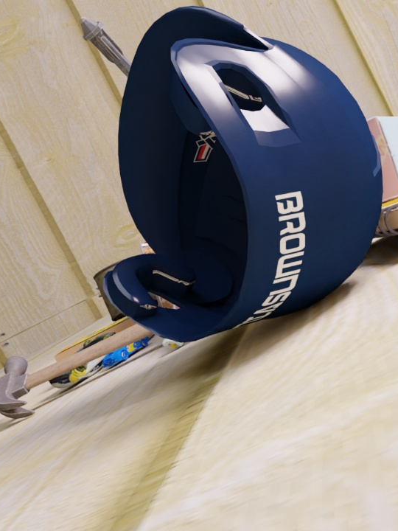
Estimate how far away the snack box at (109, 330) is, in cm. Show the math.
Edges: (54, 358), (131, 320)
Physical span: about 12.3 cm
Span in the image = sqrt((131 - 54)^2 + (358 - 320)^2) = 86 px
Focal length: about 680 px
Depth = focal length * physical span / span in the image = 680 * 12.3 / 86 = 97.3 cm
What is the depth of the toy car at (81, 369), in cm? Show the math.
Edges: (111, 332), (63, 389)
Physical span: about 9.5 cm
Span in the image = sqrt((111 - 63)^2 + (389 - 332)^2) = 75 px
Depth = focal length * physical span / span in the image = 680 * 9.5 / 75 = 86.1 cm
